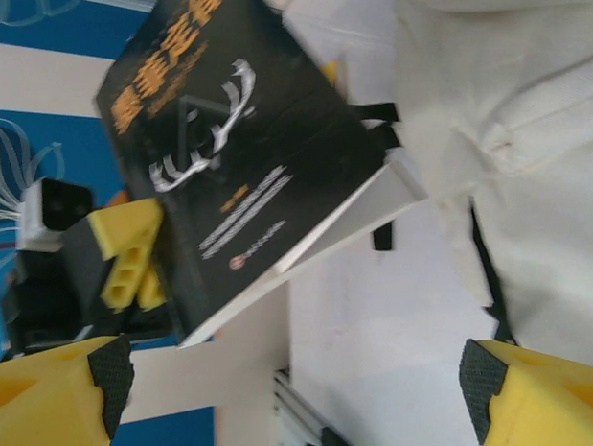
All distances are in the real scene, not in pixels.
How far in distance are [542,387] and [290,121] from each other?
13.6 cm

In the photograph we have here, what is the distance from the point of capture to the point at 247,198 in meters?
0.180

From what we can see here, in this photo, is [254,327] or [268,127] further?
[254,327]

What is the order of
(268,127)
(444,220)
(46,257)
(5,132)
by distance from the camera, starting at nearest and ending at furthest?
(268,127)
(46,257)
(444,220)
(5,132)

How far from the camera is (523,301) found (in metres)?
0.253

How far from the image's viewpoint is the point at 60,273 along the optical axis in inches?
8.99

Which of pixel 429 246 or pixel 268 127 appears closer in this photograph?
pixel 268 127

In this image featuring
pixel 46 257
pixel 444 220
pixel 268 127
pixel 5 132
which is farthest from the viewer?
pixel 5 132

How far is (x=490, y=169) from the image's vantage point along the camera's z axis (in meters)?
0.271

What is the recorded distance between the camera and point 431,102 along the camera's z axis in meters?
0.330

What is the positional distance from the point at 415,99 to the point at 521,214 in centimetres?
15.1

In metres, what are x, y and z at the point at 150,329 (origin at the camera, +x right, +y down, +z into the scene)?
(-0.096, 0.070, 0.247)

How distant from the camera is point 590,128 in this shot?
0.198 metres

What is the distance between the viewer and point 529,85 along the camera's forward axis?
235 millimetres

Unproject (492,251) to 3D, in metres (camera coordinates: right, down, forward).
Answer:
(0.141, 0.021, 0.270)

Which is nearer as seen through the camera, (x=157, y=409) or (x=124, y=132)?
(x=124, y=132)

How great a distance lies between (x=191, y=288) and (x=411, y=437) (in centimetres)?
32.9

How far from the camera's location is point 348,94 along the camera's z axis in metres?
0.502

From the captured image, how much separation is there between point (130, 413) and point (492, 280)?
0.639 metres

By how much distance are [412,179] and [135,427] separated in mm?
681

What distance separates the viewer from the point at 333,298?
0.546 metres

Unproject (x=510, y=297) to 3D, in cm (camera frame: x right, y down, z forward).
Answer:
(14.9, 5.2, 26.3)

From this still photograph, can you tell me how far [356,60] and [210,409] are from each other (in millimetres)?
648
